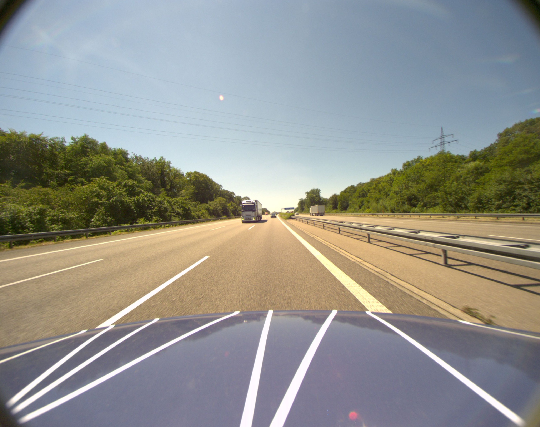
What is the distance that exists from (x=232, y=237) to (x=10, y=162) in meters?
47.7

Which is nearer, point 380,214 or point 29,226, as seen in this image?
point 29,226

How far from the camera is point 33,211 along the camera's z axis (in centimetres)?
1388

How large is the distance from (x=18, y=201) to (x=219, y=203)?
4544 cm

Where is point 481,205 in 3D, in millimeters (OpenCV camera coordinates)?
(25152, -1260, 22670)

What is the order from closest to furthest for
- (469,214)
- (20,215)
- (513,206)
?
(20,215) < (513,206) < (469,214)

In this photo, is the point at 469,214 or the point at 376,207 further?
the point at 376,207

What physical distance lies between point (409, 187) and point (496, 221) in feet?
78.4

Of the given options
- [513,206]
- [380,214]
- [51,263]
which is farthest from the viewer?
[380,214]

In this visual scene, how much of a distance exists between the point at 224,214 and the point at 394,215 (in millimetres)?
50699

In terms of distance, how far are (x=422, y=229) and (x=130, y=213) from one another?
30.4 m

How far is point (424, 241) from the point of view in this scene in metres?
5.99

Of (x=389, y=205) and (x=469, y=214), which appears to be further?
(x=389, y=205)

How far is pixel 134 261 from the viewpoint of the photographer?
7.00m

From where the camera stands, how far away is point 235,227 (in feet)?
71.9

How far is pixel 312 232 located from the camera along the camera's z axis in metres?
15.4

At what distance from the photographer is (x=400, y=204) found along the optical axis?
3757cm

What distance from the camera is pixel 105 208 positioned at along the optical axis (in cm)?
2047

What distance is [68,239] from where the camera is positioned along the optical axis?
14.8 meters

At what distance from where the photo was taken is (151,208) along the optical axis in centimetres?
2708

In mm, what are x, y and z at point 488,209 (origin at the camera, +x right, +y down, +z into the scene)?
(24789, -743, 21609)

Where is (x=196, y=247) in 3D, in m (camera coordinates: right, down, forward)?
(-3.73, 1.61, 9.52)

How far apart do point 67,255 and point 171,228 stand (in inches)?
621
